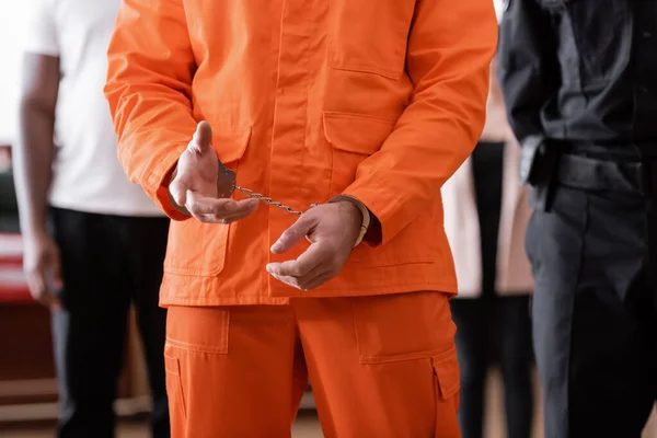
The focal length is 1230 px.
Prompt: Judging by the image, how wide do you think the handcuff chain located at 266,200 is? In m, please.
Response: 0.01 meters

Prompt: Depth of the handcuff chain located at 266,200 from the viewer? In m, please.
Response: 2.02 meters

Prompt: How far does the camera sit from the sleeve cuff located at 379,209? In m, please.
Response: 1.98 meters

